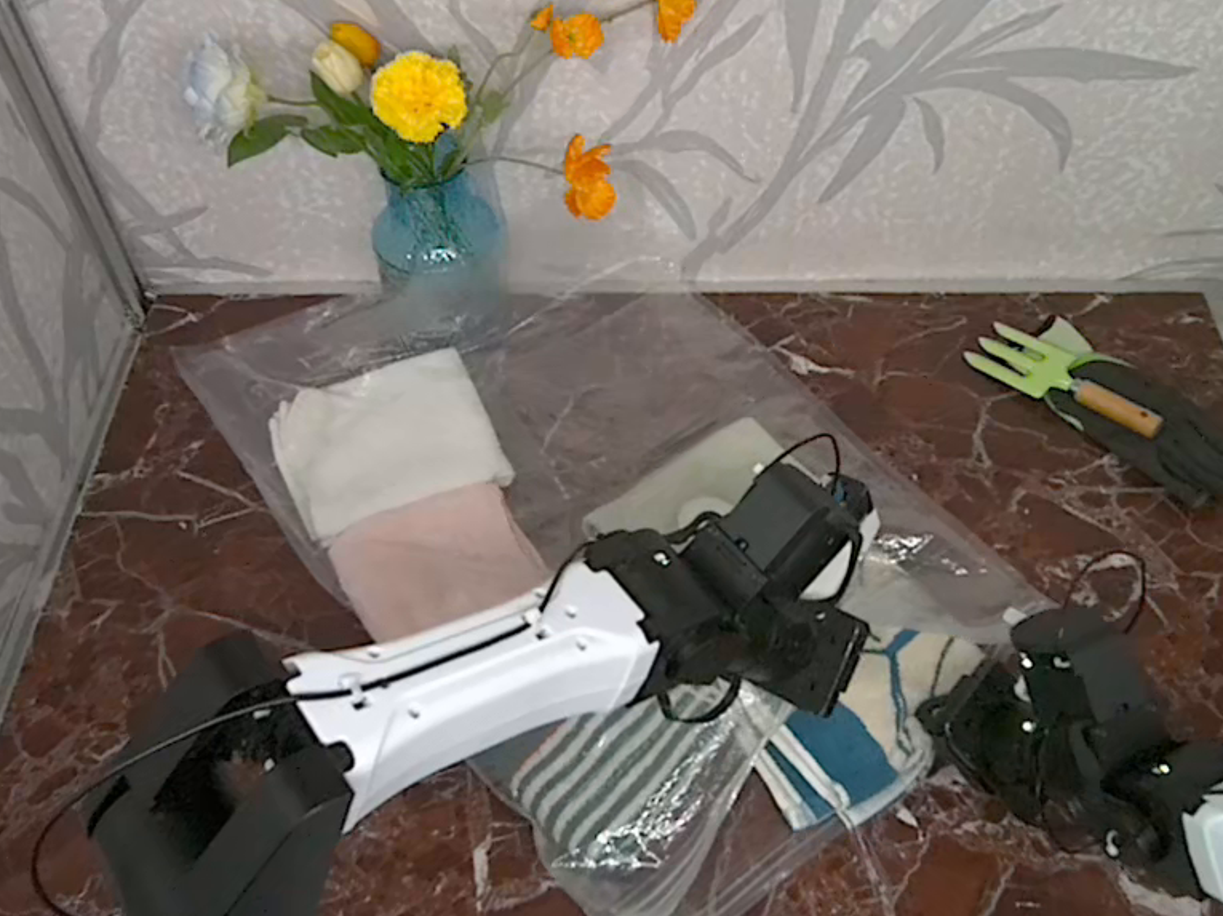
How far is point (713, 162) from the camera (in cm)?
115.9
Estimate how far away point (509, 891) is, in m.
0.851
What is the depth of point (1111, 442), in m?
1.094
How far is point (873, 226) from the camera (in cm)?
121.7
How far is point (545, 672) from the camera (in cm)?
54.1
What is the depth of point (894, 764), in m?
0.871
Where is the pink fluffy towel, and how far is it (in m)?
(440, 557), 1.006 m
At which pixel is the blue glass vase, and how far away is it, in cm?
(429, 243), 112.8 cm
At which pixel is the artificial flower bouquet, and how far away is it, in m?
(413, 115), 0.922 m
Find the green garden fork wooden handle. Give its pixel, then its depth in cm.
(1095, 400), 111.9 cm
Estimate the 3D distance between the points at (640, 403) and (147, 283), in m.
0.553
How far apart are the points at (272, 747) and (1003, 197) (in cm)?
93.5
